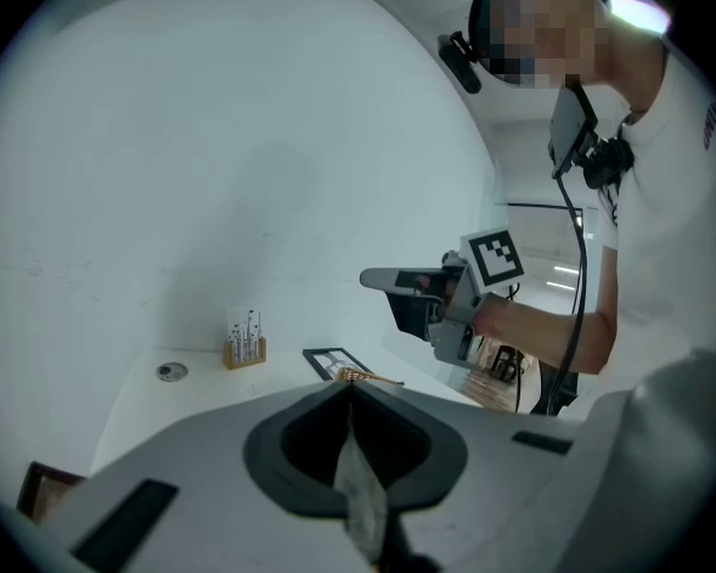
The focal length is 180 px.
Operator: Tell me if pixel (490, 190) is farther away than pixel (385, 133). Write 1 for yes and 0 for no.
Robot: 1
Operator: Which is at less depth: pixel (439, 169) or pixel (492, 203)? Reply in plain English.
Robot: pixel (439, 169)
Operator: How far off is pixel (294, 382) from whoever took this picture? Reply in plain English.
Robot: About 377 mm from the camera.
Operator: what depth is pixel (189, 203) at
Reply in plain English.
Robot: Close to 263 mm.
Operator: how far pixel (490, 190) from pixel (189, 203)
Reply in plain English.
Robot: The distance is about 2084 mm.
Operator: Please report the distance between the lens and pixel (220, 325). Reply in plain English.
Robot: Its depth is about 356 mm.
